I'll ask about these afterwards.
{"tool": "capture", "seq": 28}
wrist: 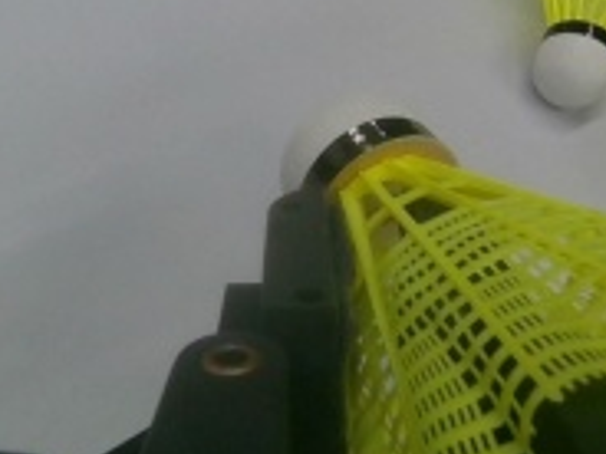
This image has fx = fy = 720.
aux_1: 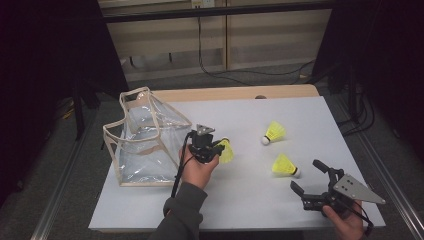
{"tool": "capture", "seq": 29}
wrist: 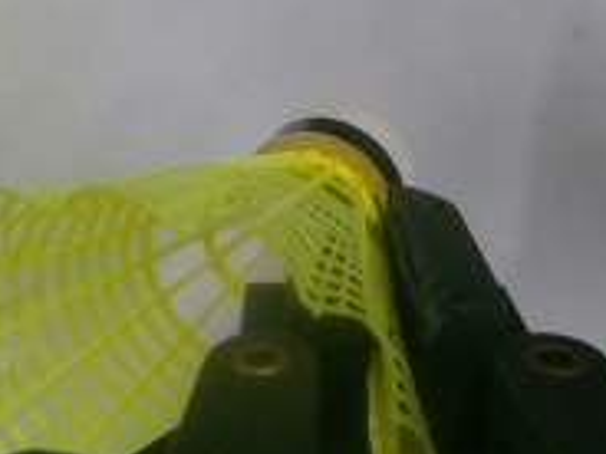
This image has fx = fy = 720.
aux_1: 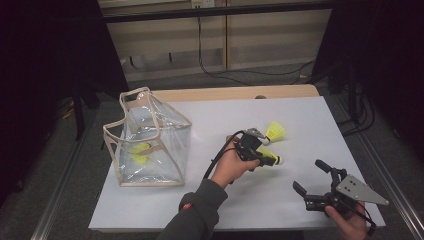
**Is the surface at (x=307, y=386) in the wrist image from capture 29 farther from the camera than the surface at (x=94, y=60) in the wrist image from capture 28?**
No.

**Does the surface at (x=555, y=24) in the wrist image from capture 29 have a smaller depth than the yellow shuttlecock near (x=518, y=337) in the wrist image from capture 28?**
No.

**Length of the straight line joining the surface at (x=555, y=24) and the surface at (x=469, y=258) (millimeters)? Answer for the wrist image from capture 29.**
217

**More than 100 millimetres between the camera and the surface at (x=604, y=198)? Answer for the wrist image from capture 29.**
Yes.

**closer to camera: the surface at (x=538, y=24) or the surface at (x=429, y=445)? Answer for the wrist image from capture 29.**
surface at (x=429, y=445)

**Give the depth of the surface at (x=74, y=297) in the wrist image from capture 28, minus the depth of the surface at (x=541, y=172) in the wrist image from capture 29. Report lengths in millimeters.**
-49

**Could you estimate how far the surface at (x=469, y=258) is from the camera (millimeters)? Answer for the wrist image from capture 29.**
86

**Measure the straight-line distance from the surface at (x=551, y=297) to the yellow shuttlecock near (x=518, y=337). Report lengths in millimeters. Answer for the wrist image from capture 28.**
7

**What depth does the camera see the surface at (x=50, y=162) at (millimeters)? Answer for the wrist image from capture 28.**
199

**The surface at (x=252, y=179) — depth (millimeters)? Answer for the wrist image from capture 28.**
210

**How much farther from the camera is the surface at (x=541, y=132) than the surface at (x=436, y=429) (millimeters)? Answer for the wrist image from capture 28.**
170

